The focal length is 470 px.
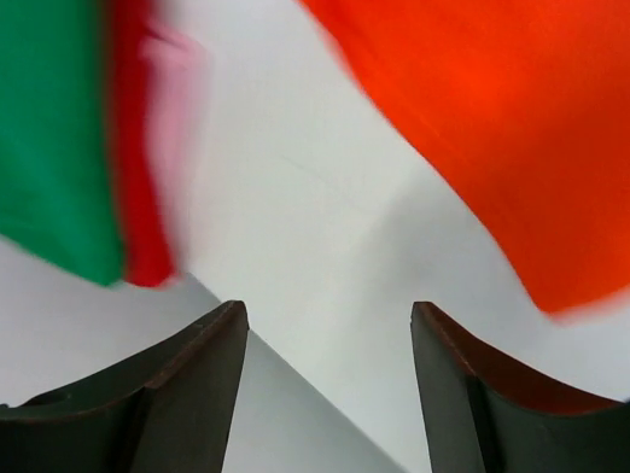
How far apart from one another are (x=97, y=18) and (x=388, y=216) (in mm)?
196

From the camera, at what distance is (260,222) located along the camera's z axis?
33.9cm

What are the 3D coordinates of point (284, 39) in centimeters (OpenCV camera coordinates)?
(-1.6, -10.5, 25.8)

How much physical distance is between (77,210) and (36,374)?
20.1 cm

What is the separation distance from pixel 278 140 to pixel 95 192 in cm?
13.6

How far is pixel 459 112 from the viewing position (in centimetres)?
21.9

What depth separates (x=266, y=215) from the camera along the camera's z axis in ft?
1.090

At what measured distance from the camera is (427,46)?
213mm

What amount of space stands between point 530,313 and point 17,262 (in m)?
0.493

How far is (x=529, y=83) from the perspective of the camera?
194 mm

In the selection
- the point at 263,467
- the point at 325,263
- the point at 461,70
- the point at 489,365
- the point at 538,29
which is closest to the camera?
the point at 489,365

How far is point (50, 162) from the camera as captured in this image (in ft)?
1.022

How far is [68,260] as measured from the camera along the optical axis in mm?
372

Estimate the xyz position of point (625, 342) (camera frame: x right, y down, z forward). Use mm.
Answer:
(154, 52, 220)

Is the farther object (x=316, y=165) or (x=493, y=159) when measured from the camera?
(x=316, y=165)

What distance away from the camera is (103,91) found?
298 millimetres

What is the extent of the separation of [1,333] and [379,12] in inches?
17.41

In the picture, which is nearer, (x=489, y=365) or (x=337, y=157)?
(x=489, y=365)

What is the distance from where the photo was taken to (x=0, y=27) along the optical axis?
26.5 centimetres

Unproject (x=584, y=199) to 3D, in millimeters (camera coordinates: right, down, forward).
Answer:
(120, -16, 201)

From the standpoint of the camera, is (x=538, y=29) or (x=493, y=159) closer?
(x=538, y=29)

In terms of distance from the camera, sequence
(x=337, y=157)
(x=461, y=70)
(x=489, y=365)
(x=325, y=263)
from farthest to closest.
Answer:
1. (x=325, y=263)
2. (x=337, y=157)
3. (x=461, y=70)
4. (x=489, y=365)

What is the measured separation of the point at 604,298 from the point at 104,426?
22.7 cm
